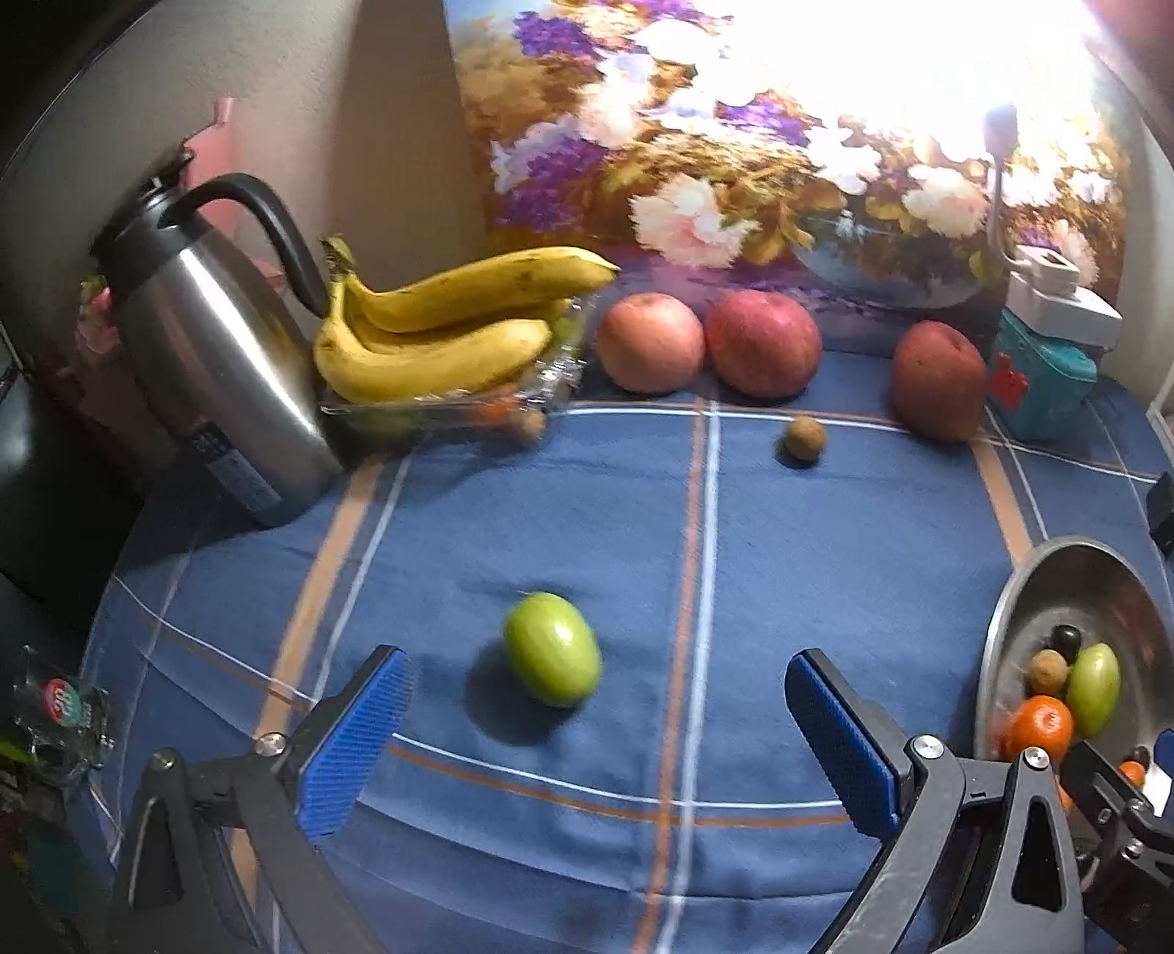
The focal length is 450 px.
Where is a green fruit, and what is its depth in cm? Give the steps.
Location: (552, 647)
Opposite edges: (518, 603), (586, 697)
Apparent span = √((586 − 518)² + (697 − 603)²) = 116 px
Physical span ≈ 4.9 cm
Distance from the camera = focal length × physical span / apparent span = 450 × 4.9 / 116 = 19.0 cm
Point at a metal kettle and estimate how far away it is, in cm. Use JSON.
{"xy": [221, 362], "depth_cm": 19.0}
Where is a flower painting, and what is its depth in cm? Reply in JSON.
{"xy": [711, 144], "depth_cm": 21.3}
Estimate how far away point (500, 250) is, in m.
0.29
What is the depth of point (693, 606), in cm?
20.7
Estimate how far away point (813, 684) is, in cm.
9.1
